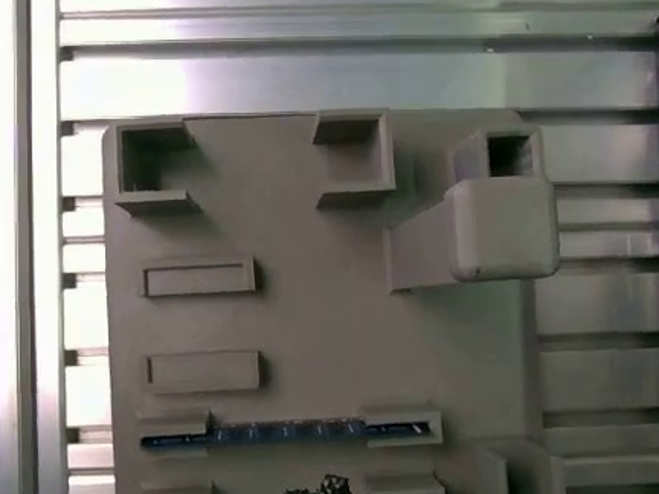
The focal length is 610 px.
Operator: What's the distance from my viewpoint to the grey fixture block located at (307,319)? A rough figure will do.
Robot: 304 millimeters
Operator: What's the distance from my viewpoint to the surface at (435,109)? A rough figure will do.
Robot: 325 millimeters
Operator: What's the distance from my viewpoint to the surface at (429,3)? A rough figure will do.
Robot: 333 millimeters
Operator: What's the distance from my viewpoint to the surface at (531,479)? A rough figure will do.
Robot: 285 millimeters
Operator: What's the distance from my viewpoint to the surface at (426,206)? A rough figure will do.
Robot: 316 millimeters
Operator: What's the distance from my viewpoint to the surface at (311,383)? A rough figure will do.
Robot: 302 millimeters
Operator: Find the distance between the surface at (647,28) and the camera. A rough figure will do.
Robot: 345 millimeters
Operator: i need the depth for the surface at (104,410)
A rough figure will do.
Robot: 295 millimeters
